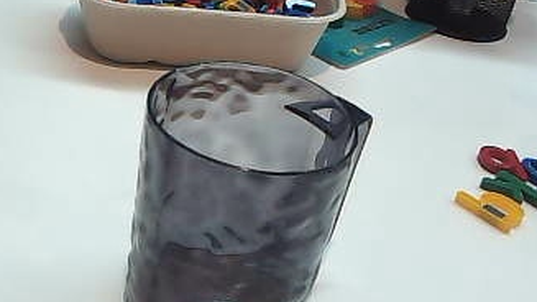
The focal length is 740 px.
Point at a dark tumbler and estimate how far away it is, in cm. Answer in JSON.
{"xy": [252, 148], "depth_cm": 31.2}
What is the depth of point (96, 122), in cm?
42.2
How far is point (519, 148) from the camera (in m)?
0.460
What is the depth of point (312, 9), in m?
0.519
